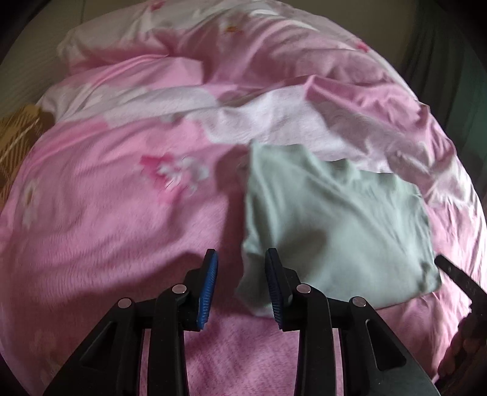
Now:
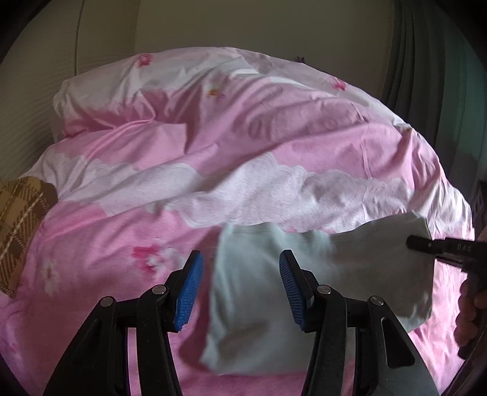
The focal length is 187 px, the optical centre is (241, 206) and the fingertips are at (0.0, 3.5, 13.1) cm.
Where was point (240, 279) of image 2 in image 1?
[282, 187]
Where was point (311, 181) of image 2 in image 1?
[338, 122]
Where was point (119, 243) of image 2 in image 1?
[123, 151]
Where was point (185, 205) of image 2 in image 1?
[210, 115]
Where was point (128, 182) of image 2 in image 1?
[140, 98]
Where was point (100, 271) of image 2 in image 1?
[94, 179]
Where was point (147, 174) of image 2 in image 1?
[162, 92]
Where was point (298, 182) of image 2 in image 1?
[325, 119]
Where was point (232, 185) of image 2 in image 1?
[259, 107]
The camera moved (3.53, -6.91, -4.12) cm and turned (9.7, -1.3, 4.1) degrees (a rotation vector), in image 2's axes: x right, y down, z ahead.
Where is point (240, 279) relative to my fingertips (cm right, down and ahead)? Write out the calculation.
Match in image 1: (282, 187)
Lens distortion: small
With the camera's turn undone = (282, 187) rotated by (-9.7, 1.3, -4.1) degrees = (286, 216)
Disparity in y = 216 - 279 = -63 px
Pixels from centre = 216 - 206 = 10 px
Depth = (focal length * move down - pixels from centre * move ahead) / disparity = (187 * (-6.91) - 10 * (-4.12)) / (-63) = (-1292.17 - (-41.2)) / (-63) = -1250.97 / (-63) = 19.9 cm
Right of the camera: about 0.0 cm
Down from the camera: about 8.1 cm
From the fingertips = (right, down, depth) - fingertips = (0.0, 8.1, 19.9) - (0.0, 3.5, 13.1) = (0.0, 4.6, 6.8) cm
Would the fingertips close on that exact spot? no
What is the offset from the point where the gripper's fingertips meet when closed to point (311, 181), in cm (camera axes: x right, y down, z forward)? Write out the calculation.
Match in image 1: (338, 122)
Lens distortion: too large to triangulate
Depth: about 31.3 cm
Right of the camera: about 12.5 cm
Down from the camera: about -4.5 cm
From the fingertips = (right, down, depth) - fingertips = (12.5, -4.5, 31.3) - (0.0, 3.5, 13.1) = (12.5, -8.0, 18.2) cm
Would the fingertips close on that exact spot? no
